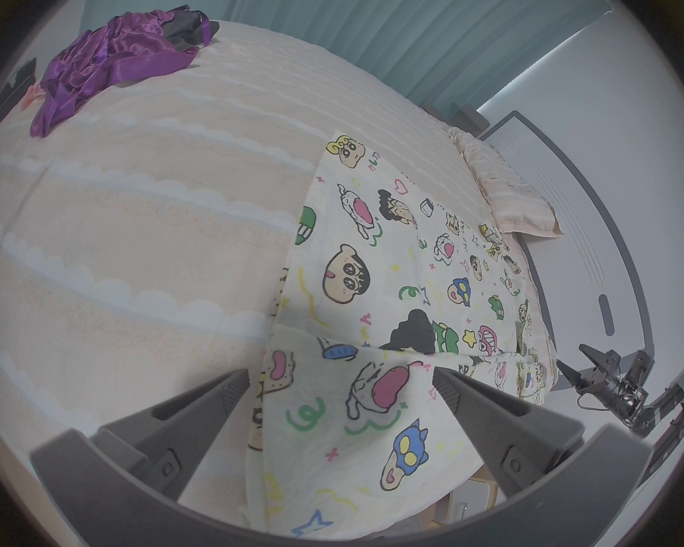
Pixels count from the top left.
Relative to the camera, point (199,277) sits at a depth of 10 cm.
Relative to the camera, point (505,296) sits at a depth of 30 cm.
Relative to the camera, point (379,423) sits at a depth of 10 cm.
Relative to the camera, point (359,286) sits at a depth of 14 cm.
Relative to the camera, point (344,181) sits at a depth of 19 cm.
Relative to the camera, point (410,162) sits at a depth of 31 cm.
